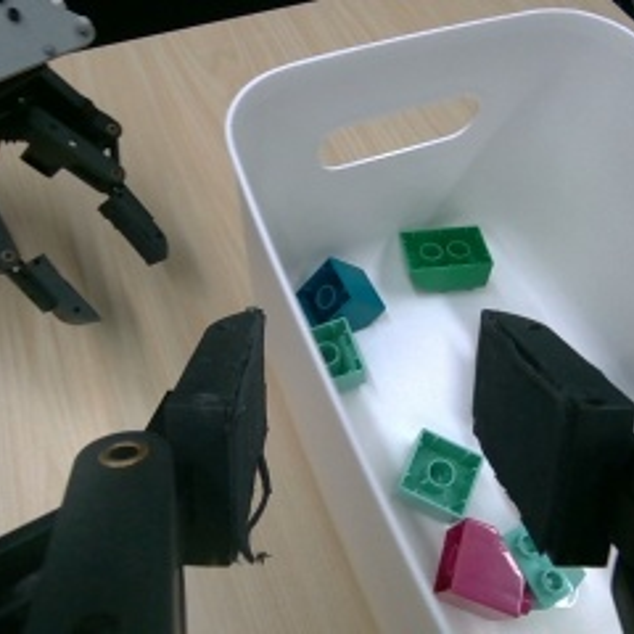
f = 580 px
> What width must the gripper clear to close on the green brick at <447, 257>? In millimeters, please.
46 mm
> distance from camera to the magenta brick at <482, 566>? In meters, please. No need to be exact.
0.23 m
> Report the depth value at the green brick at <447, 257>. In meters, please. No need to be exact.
0.32 m
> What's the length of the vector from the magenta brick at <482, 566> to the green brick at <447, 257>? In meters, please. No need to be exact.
0.16 m
